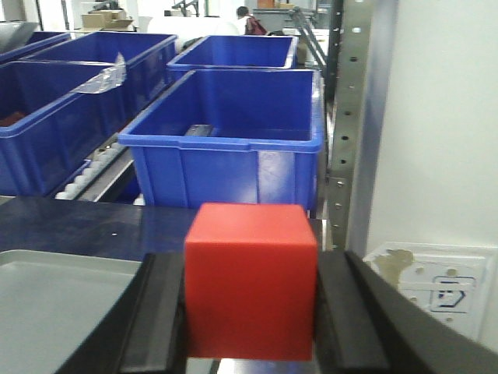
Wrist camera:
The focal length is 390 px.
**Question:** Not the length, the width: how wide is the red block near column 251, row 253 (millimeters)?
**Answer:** 32 millimeters

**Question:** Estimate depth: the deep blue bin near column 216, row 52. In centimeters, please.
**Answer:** 145.4 centimeters

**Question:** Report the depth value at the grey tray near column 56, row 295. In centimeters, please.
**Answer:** 47.9 centimeters

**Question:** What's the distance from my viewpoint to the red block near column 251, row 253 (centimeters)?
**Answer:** 9.2 centimeters

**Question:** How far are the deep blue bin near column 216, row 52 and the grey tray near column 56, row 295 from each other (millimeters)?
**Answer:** 1155 millimeters

